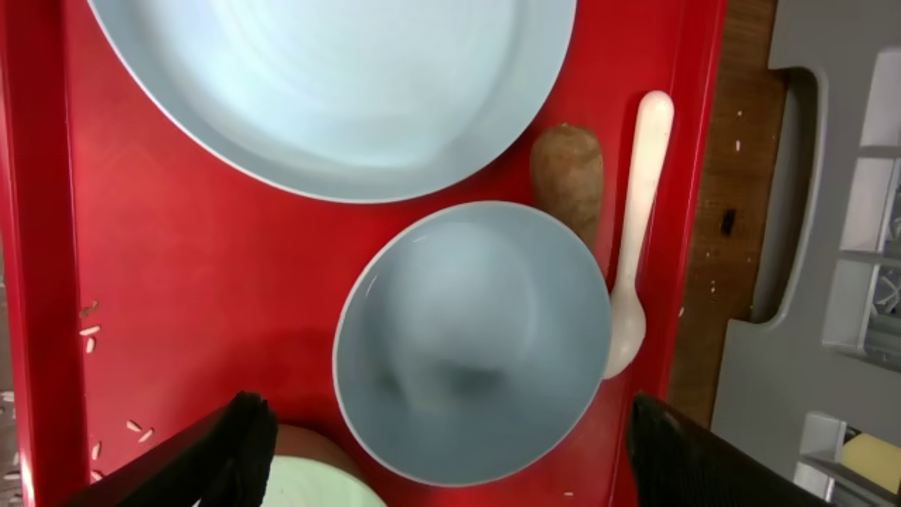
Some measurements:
Operator: how far sideways is the white plastic spoon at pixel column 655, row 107 from the tool tip
Reply in plain English.
Robot: Just about 0.106 m right.
Operator: How far above or below the gripper's pointing line does the white plastic spoon sit in the in-hand camera? Reply in plain English.
Robot: Move 0.038 m up.
Operator: How far is the white plastic spoon in front of your fingers, counting only the gripper's forward direction? Reply in plain English.
Robot: Around 0.174 m forward.
